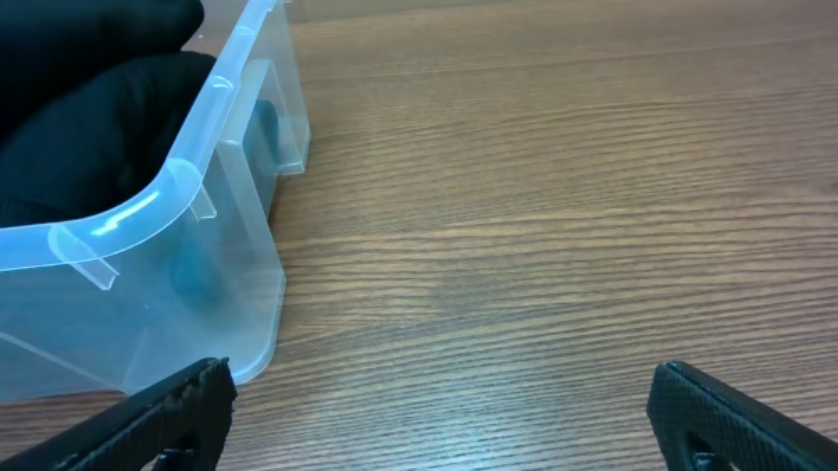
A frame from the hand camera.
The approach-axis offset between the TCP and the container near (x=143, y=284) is 2.7 inches.
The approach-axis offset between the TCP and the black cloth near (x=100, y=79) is 6.0 inches.
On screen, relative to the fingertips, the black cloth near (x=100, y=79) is higher.
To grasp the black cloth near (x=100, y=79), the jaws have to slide left.
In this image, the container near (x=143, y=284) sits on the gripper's left.
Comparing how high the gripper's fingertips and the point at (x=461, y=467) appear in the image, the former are higher.
